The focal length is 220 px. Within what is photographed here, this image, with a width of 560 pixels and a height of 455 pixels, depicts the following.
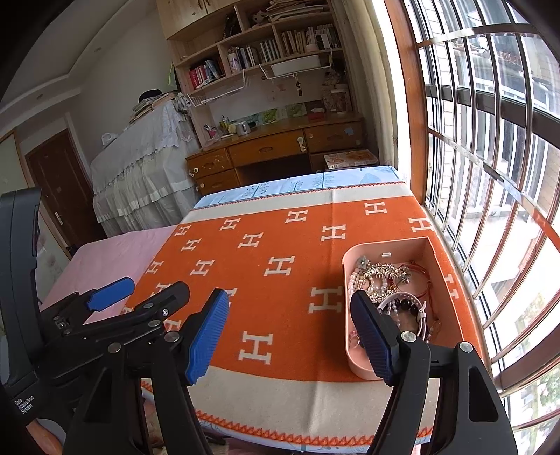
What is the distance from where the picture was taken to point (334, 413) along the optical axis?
171mm

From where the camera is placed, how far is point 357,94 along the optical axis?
1022 mm

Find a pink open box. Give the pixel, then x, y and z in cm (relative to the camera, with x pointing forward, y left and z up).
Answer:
(389,247), at (28.5, -14.3, -0.9)

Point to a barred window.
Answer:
(490,175)

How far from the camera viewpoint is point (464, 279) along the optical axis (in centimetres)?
55.9

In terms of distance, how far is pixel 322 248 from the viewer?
1.240 ft

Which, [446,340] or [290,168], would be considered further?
[290,168]

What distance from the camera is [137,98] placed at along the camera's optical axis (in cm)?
123.5

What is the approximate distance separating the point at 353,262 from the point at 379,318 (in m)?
0.22

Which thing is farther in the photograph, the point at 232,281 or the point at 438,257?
the point at 232,281

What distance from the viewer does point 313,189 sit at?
0.56m

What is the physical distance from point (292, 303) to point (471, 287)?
661 millimetres

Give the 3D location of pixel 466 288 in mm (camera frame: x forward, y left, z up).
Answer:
(540, -609, -162)

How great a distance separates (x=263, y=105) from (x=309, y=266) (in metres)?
1.62

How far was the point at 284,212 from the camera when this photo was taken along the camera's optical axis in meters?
0.50

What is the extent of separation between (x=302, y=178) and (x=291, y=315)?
462 mm

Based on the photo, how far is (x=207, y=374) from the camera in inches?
9.35

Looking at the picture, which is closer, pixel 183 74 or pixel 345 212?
pixel 345 212

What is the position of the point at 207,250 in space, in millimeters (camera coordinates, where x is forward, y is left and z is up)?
(463, 186, -22)
